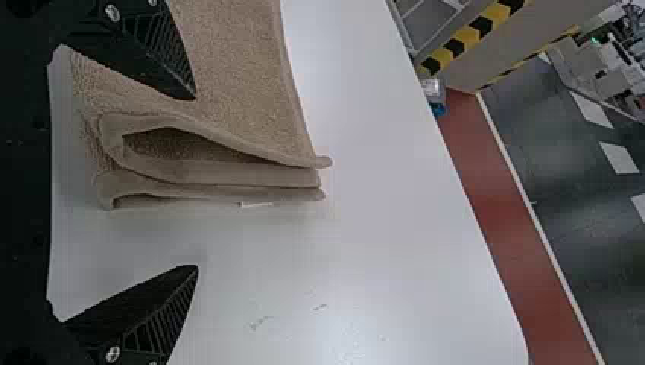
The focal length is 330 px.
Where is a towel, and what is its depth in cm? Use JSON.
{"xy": [181, 140], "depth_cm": 23.1}
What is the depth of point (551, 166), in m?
3.425
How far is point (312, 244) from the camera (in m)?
0.270
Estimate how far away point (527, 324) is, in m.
1.912
